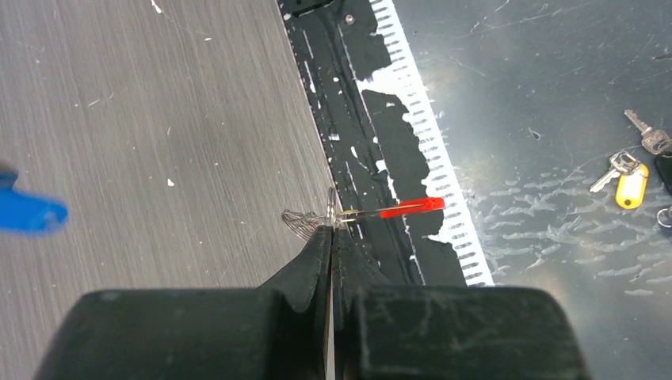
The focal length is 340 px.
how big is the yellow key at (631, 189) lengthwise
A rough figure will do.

4 cm.

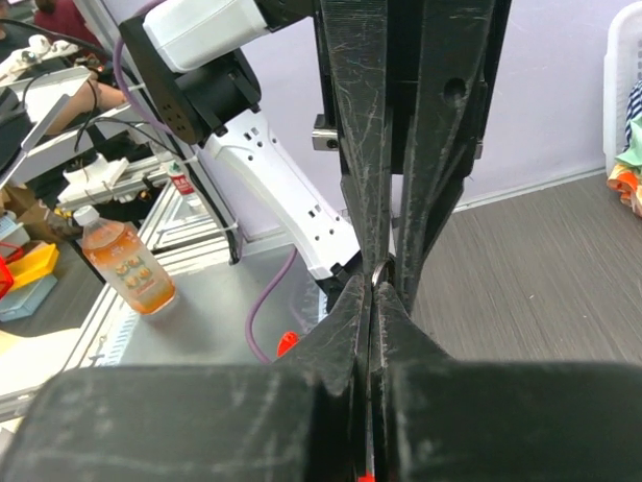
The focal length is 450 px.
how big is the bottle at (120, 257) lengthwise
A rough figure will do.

20 cm.

